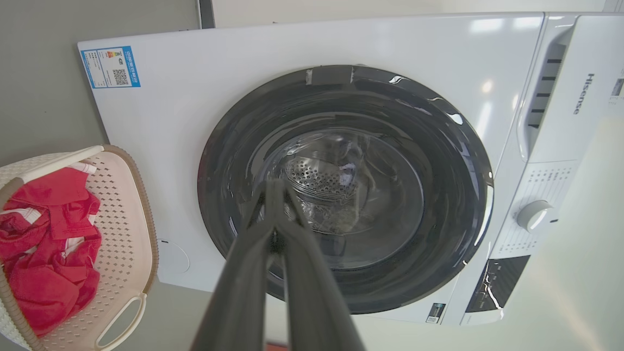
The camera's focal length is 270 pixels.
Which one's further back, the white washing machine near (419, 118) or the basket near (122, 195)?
The basket
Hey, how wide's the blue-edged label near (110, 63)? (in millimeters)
62mm
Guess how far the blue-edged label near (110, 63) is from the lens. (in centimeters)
43.4cm
